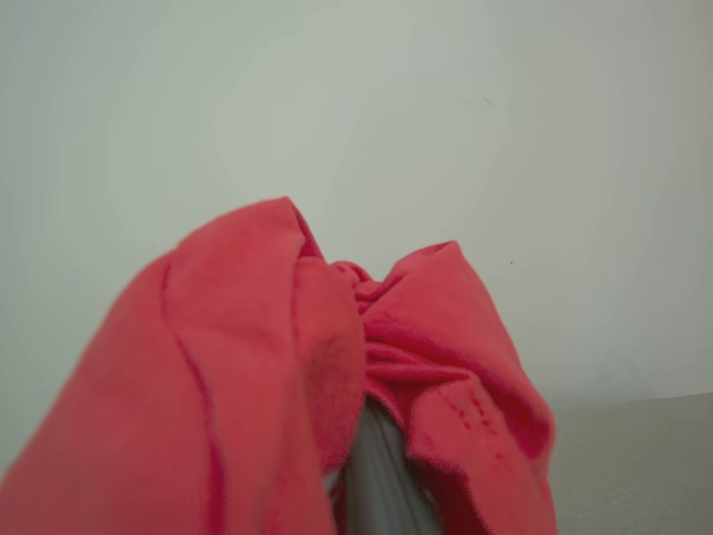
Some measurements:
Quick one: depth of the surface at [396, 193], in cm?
68.2
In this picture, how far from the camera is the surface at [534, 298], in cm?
80.8
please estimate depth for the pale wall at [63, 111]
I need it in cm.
50.7
